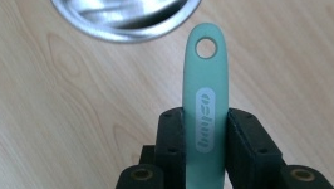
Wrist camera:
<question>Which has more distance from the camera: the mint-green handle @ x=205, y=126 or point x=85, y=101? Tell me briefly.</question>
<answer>Point x=85, y=101.</answer>
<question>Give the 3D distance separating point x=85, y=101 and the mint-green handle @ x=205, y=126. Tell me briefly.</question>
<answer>Close to 15.2 cm.</answer>
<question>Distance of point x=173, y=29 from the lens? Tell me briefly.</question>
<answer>Estimated at 24.3 cm.</answer>
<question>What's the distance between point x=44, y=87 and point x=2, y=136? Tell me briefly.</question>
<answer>That's roughly 5.1 cm.</answer>
